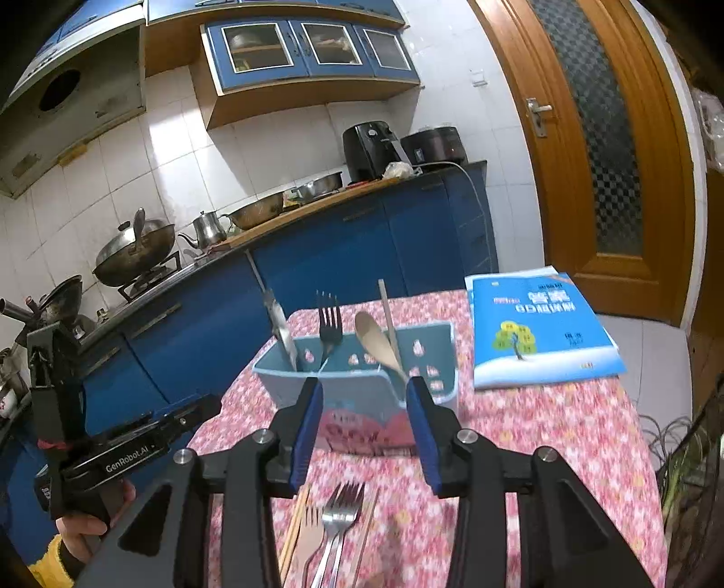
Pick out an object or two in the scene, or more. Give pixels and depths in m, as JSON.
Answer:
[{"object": "light blue utensil holder", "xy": [362, 385], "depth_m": 0.208}, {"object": "blue book", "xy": [539, 329], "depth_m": 0.318}, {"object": "knife", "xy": [281, 327], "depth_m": 0.296}, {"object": "wooden spoon", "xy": [378, 337], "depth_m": 0.249}, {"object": "chopstick", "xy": [388, 311], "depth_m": 0.246}, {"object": "pink flowered tablecloth", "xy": [543, 430], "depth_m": 0.213}]

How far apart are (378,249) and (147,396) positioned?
0.812 metres

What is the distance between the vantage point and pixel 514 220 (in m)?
1.261

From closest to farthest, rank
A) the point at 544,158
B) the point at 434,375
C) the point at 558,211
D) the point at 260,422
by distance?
1. the point at 434,375
2. the point at 260,422
3. the point at 544,158
4. the point at 558,211

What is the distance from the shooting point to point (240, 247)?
596 millimetres

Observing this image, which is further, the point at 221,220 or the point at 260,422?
the point at 221,220

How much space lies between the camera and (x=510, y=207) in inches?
48.59

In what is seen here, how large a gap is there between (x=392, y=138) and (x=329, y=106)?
19.11 inches

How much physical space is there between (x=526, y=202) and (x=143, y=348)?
5.369 ft

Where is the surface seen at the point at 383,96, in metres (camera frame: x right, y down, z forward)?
(0.118, -1.276, 1.253)

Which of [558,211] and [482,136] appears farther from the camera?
[482,136]

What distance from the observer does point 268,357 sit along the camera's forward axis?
28.8cm

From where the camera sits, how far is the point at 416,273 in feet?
3.376

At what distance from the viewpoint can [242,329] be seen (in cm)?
66.1

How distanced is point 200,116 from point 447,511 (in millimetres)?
1419

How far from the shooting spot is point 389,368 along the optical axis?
0.244 meters

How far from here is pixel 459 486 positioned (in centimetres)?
6.4

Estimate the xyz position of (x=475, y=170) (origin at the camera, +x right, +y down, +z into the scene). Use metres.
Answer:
(0.570, -0.731, 1.191)
